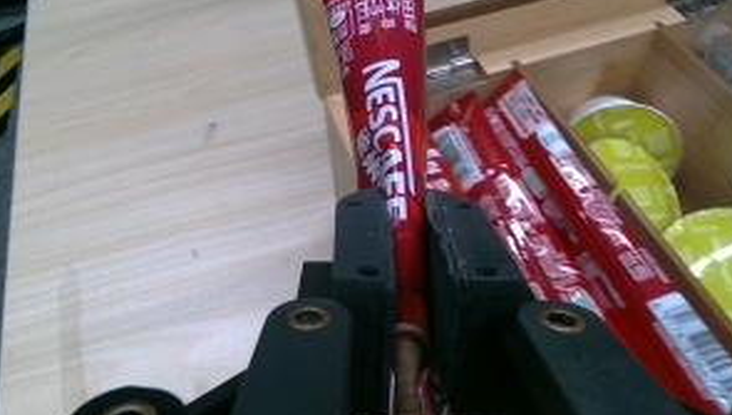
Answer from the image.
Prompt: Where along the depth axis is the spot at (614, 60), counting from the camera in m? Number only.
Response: 0.239

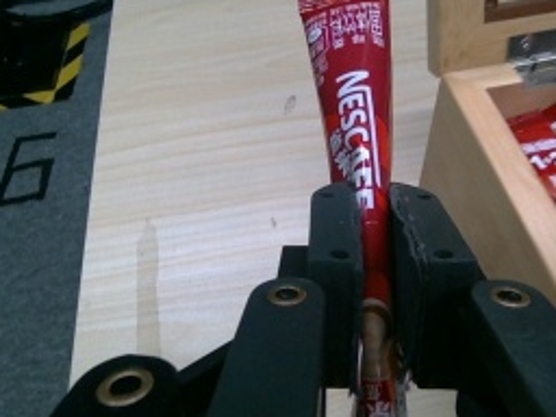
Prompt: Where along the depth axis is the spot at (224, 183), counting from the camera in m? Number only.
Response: 0.247

